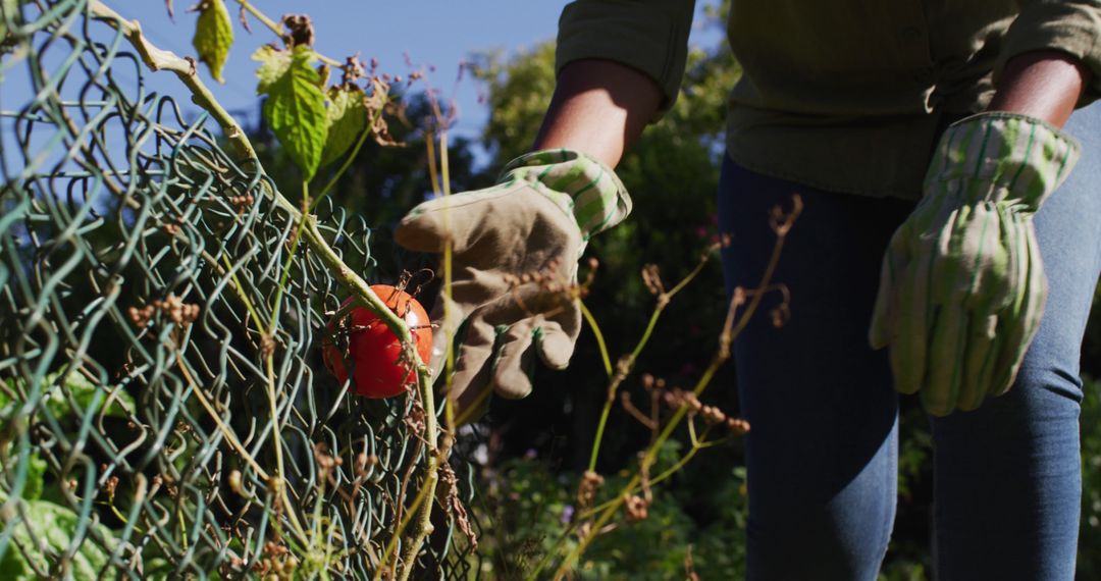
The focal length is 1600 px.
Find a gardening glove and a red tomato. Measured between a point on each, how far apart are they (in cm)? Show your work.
Gardening glove: at (971, 261), depth ≈ 108.1 cm
Red tomato: at (379, 346), depth ≈ 107.3 cm
Gap across the image ≈ 40.3 cm
Depth gap = 108.1 - 107.3 = 0.8 cm
Distance = √(gap across the image² + depth gap²) = √(40.3² + 0.8²) = 40.3 cm
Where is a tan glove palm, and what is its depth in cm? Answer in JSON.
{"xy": [515, 266], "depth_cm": 116.8}
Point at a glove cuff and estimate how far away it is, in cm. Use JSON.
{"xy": [1002, 160], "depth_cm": 112.8}
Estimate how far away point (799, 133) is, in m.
1.42
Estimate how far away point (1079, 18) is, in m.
1.18
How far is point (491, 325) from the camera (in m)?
1.18
